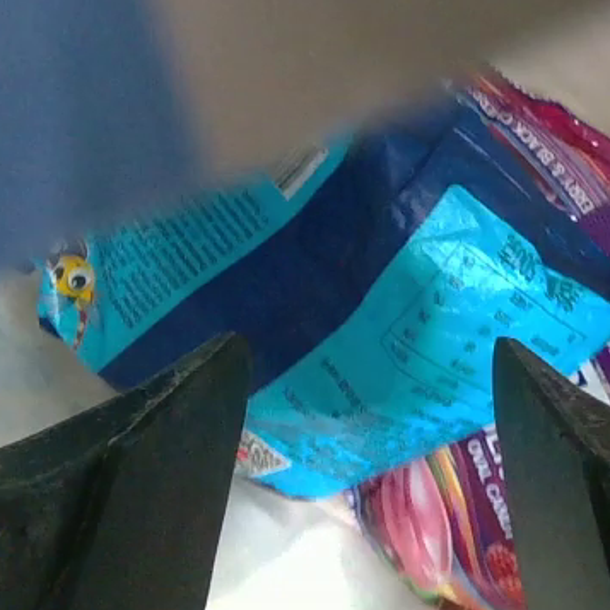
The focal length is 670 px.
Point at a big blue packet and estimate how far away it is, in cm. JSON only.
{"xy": [373, 265], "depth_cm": 19.3}
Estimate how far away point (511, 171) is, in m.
0.202
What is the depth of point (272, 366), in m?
0.208
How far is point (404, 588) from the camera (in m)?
0.300
